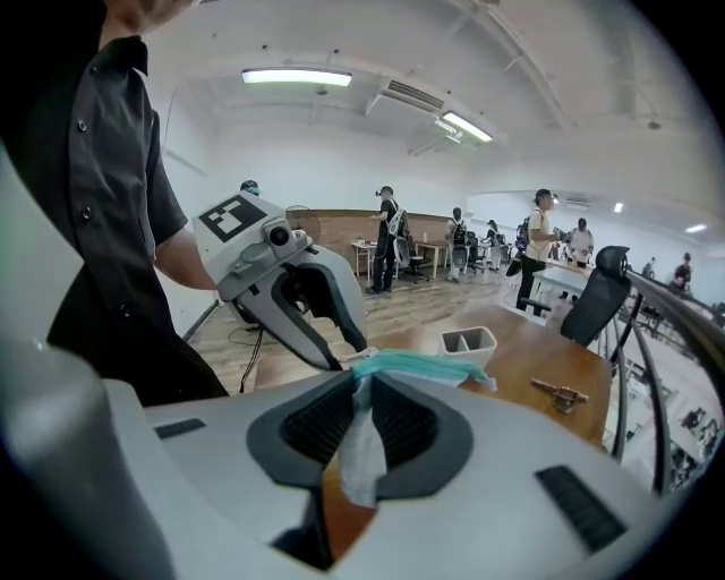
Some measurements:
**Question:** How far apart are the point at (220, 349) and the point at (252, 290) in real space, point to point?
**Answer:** 205 centimetres

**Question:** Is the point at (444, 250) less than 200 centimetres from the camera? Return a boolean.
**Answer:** False

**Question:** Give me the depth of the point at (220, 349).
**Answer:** 144 centimetres

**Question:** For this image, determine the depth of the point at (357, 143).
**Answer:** 276 centimetres

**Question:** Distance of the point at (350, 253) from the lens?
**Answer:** 359 centimetres

